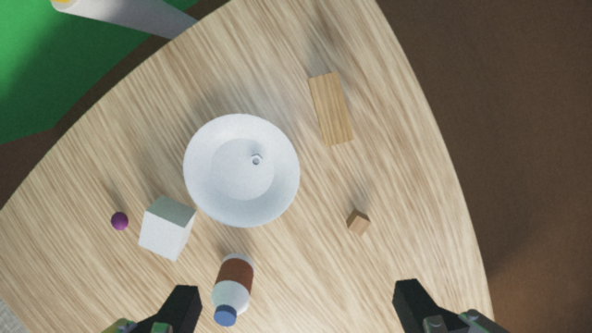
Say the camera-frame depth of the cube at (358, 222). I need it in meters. 0.424m
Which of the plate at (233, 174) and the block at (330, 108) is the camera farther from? the plate
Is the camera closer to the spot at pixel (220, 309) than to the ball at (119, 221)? yes
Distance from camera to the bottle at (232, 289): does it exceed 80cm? no
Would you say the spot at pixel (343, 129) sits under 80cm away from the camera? yes
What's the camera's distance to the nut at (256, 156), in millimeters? 408mm
